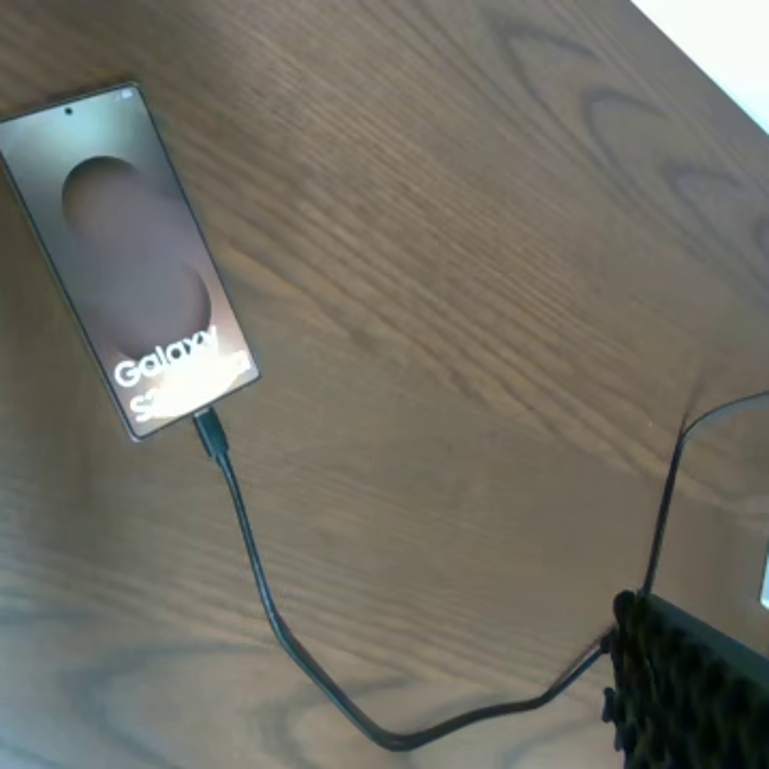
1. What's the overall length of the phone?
Roughly 6.3 inches.
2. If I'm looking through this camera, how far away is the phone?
Roughly 13.0 inches.
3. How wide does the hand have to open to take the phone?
Roughly 3.0 inches.
